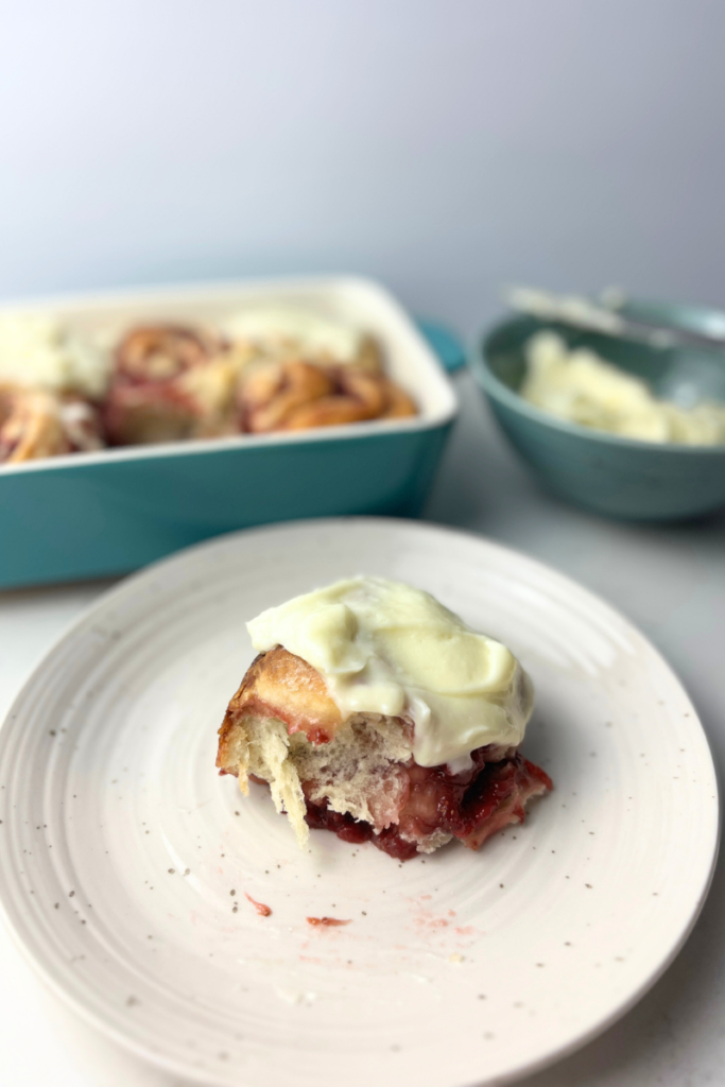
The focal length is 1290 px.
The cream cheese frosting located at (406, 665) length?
8.4 cm
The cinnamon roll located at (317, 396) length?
6.9 cm
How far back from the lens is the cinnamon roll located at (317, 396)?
53.4 cm
